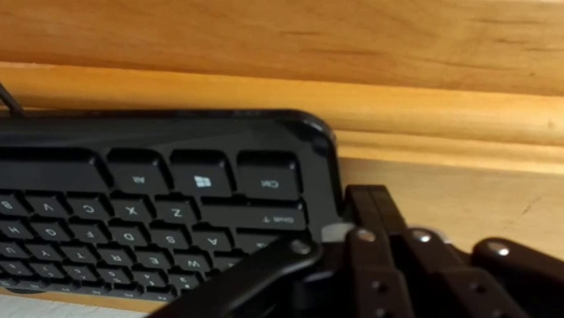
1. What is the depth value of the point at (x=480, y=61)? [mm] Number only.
188
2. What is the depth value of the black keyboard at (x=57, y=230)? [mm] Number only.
200
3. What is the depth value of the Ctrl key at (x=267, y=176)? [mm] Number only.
155
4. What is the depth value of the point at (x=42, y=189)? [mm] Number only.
178
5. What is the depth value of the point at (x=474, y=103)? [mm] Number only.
165
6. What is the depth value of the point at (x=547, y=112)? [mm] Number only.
163
